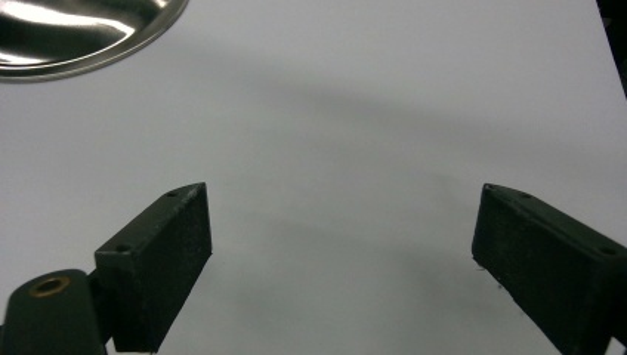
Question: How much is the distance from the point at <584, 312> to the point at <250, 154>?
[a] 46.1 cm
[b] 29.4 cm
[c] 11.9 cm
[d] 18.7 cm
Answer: [c]

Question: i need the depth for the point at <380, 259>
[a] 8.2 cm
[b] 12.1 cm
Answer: [b]

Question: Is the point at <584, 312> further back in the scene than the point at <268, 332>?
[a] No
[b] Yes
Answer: [a]

